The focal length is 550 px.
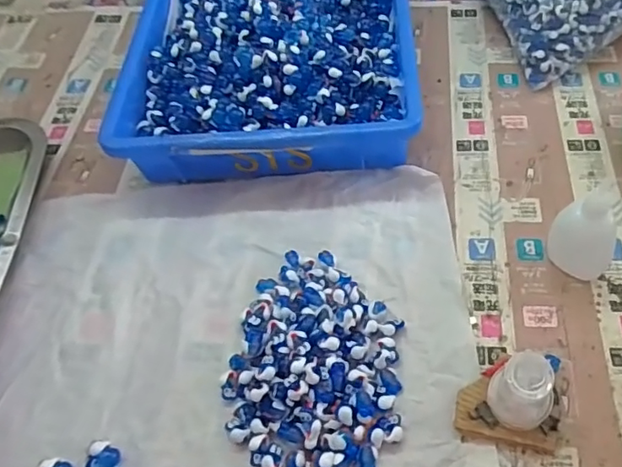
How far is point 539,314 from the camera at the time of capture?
1.189ft

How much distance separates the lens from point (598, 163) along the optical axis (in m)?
0.424

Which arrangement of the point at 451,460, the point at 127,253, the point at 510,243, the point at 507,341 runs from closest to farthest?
the point at 451,460
the point at 507,341
the point at 510,243
the point at 127,253

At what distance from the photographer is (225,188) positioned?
46.8 centimetres

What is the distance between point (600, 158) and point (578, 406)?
215 millimetres

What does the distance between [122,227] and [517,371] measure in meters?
0.323

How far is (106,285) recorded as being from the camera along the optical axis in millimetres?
436

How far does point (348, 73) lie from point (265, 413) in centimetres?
27.6

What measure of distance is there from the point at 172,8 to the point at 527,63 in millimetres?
349

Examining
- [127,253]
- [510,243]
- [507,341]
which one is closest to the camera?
[507,341]

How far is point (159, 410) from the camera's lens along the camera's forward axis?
0.377 metres

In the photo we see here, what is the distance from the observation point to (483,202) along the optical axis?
42.3cm

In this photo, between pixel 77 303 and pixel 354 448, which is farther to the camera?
pixel 77 303

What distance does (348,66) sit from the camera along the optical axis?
0.464 meters

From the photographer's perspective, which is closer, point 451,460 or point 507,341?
point 451,460

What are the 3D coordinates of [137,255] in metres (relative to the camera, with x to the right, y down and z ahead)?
(-0.127, 0.016, 0.448)

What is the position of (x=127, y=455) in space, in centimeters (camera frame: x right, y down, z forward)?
(-10.8, 13.6, 36.3)

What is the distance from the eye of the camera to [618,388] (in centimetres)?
32.5

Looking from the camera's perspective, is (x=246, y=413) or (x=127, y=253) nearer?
(x=246, y=413)

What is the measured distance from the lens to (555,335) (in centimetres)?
35.3

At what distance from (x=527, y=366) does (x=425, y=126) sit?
253mm

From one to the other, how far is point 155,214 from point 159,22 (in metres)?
0.192

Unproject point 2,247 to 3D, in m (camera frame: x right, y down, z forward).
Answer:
(-0.219, 0.010, 0.445)
